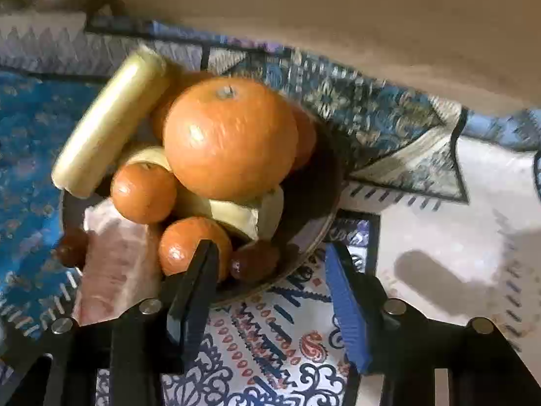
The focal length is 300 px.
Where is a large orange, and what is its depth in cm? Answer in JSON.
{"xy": [230, 133], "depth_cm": 11.9}
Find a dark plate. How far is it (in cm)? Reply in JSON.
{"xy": [312, 190], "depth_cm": 18.4}
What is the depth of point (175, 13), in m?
0.268
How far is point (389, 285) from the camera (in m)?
0.156
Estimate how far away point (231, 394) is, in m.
0.118
